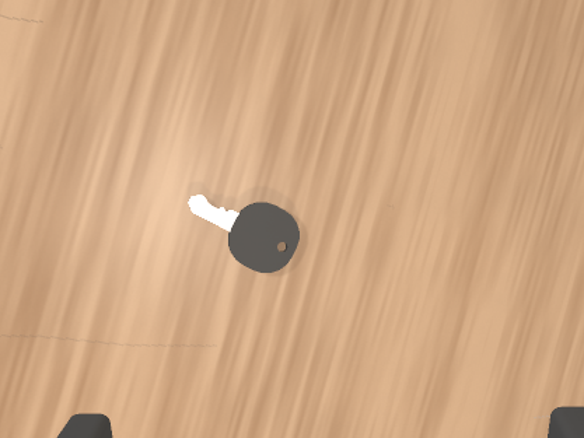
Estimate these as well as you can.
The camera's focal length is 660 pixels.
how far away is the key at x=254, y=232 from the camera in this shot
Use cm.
Roughly 25.7cm.
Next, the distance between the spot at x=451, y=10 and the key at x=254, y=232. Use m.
About 0.123m, straight-line.
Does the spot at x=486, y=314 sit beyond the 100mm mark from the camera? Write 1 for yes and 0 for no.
1
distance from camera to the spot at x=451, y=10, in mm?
Depth: 272mm.
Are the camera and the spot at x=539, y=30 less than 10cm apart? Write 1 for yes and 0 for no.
0
